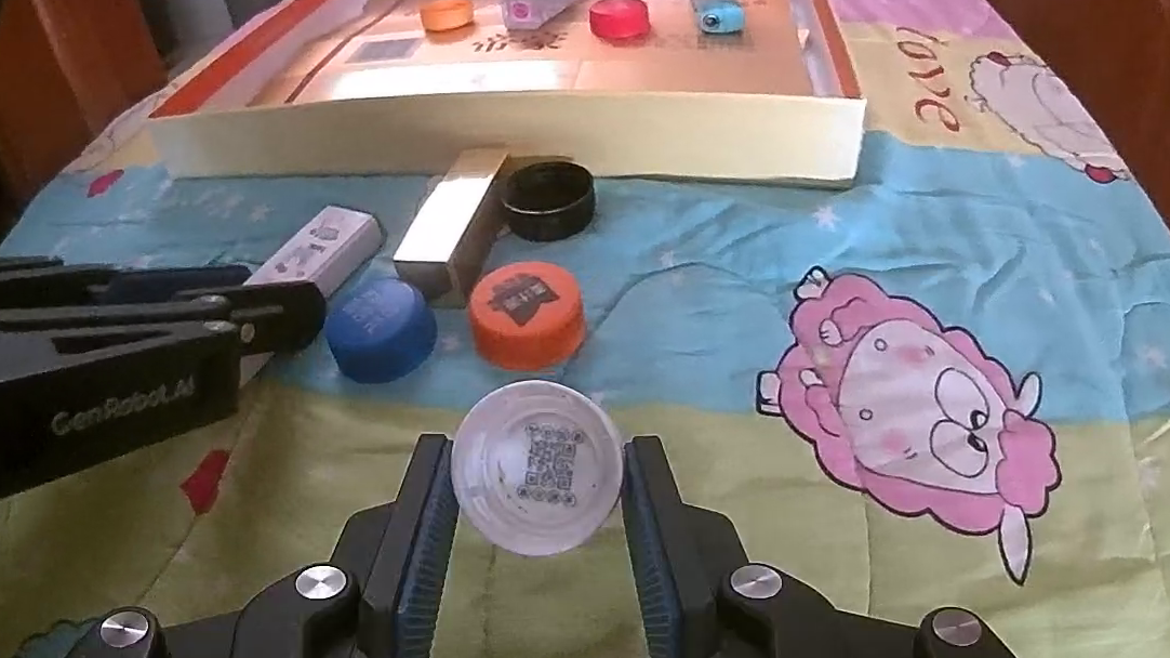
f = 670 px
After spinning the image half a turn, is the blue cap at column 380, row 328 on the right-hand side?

yes

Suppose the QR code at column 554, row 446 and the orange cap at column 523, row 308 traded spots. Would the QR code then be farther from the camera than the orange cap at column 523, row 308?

yes

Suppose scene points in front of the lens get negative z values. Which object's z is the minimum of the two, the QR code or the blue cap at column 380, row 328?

the blue cap

